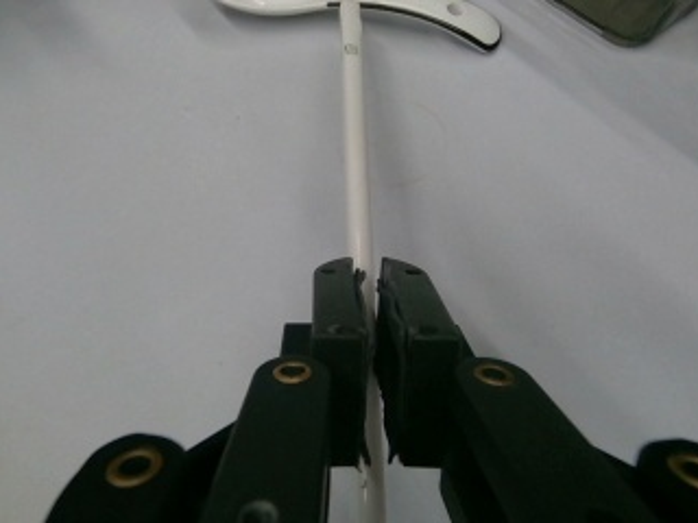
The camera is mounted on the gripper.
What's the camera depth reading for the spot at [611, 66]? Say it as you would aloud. eighteen centimetres
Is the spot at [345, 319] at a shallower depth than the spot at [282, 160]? yes
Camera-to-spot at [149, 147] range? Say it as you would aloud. eighteen centimetres
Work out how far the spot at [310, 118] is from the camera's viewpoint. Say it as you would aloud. eighteen centimetres
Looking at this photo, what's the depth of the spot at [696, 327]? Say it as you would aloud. fourteen centimetres
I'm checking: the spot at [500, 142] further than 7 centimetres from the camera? yes
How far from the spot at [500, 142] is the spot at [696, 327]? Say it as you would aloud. eight centimetres
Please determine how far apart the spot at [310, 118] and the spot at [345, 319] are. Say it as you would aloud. twelve centimetres
